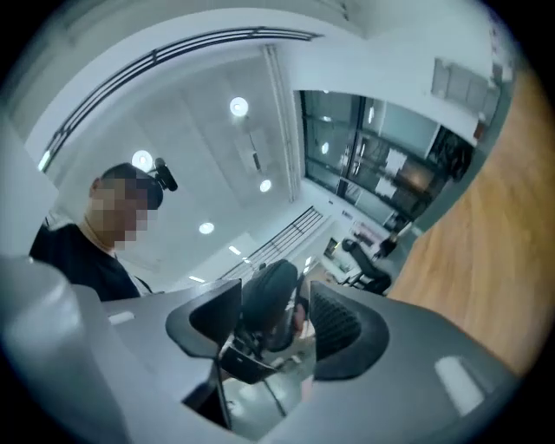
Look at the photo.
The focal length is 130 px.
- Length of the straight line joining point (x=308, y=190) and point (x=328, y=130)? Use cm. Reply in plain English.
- The estimated distance from point (x=328, y=130) to point (x=308, y=190) is 235 cm.
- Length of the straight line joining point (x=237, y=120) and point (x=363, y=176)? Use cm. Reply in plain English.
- The estimated distance from point (x=363, y=176) to point (x=237, y=120) is 389 cm.
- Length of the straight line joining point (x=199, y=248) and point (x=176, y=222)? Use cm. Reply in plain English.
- The estimated distance from point (x=176, y=222) to point (x=199, y=248) is 158 cm.
